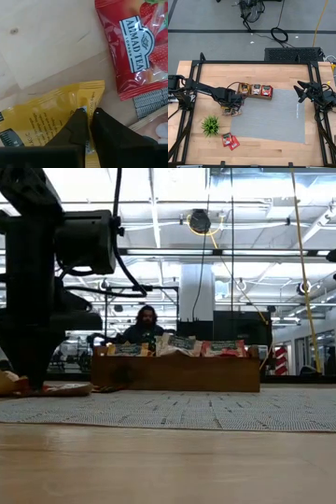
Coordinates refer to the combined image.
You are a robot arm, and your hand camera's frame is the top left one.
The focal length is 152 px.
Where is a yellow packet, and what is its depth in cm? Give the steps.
Position in the image: (45, 120)
Edges: (0, 137), (101, 96)
Span in the image = √((101 - 0)² + (137 - 96)²) = 109 px
Physical span ≈ 7.6 cm
Distance = focal length · physical span / span in the image = 152 · 7.6 / 109 = 10.6 cm
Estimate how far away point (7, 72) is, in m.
0.102
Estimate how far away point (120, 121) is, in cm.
10.8
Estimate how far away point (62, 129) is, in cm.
7.2
